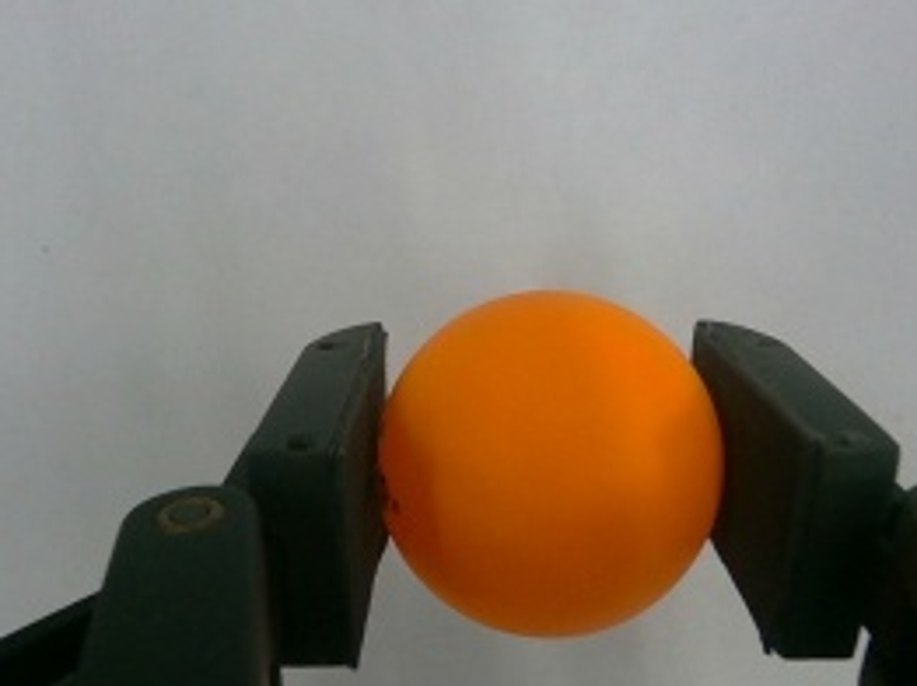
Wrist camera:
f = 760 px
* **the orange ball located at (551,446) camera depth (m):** 0.087
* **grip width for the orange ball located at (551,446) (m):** 0.041
